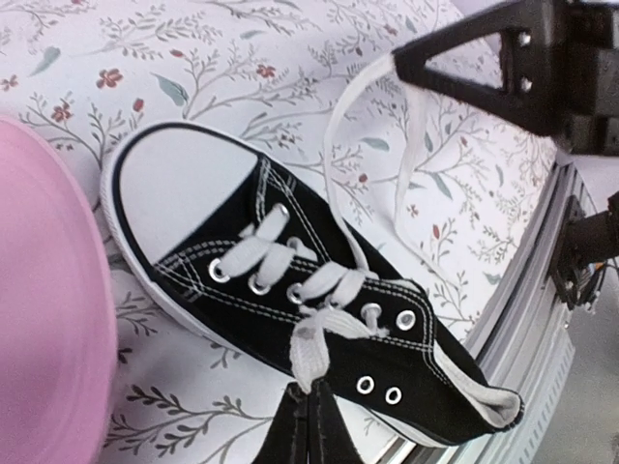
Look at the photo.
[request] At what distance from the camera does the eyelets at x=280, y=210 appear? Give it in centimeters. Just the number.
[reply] 14.4
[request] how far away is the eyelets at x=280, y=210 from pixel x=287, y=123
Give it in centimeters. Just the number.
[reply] 8.3
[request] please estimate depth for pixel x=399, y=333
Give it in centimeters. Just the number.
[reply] 14.0
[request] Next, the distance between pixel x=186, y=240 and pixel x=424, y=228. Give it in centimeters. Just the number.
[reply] 16.9
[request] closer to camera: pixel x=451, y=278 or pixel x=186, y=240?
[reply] pixel x=186, y=240
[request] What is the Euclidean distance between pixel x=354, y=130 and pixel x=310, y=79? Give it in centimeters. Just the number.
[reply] 4.9
